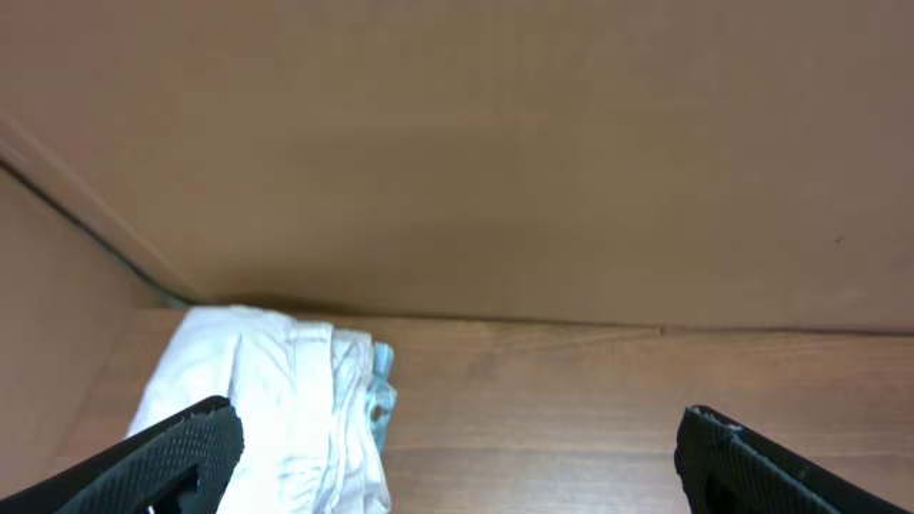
- Distance of the cloth at (x=300, y=371) from the gripper fingertips? Use a full sentence.
- The gap from the gripper tips to the cloth at (x=300, y=371) is around 439 mm.
